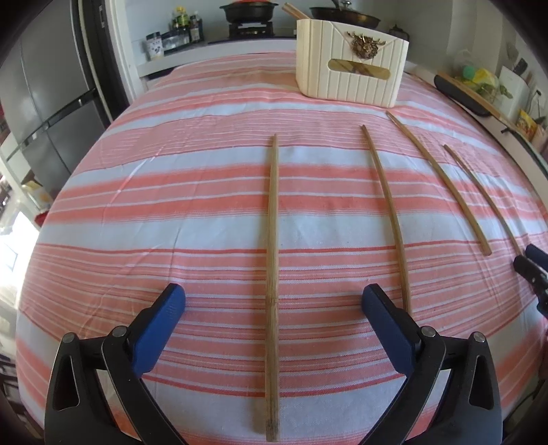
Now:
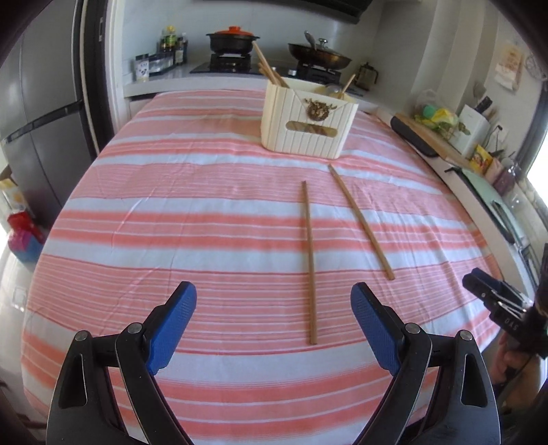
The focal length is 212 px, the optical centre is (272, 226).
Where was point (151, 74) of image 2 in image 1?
[166, 52]
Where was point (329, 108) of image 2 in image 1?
[378, 43]
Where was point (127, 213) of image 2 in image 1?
[126, 178]
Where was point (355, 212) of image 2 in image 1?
[431, 164]
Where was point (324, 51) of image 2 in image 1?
[350, 11]
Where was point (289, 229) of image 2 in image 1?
[354, 182]
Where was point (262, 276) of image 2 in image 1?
[325, 254]
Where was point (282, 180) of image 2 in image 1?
[334, 125]
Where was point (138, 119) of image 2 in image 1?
[152, 90]
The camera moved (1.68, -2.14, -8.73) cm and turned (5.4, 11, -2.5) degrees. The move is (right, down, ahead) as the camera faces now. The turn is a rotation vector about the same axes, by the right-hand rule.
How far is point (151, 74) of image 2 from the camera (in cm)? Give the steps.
Same point in image 1: (166, 52)
Lens distortion: too large to triangulate
Depth: about 59.4 cm
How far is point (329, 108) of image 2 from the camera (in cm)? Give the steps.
Same point in image 1: (378, 43)
Lens distortion: too large to triangulate
Depth: about 31.3 cm
